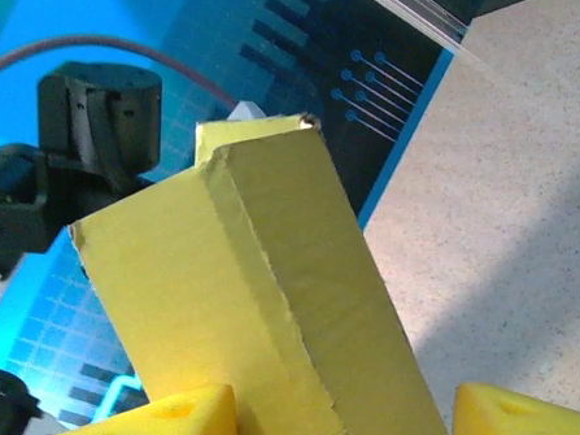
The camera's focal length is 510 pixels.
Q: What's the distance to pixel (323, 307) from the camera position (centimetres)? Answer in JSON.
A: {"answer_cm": 9.5}
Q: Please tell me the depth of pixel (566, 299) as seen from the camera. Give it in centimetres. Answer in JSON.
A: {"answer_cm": 39.8}
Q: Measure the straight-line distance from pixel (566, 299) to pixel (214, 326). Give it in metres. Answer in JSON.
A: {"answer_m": 0.392}
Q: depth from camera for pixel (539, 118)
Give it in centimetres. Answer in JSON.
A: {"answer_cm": 53.5}
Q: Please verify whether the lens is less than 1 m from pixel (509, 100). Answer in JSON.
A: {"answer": true}
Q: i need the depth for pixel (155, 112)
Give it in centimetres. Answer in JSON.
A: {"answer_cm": 33.5}
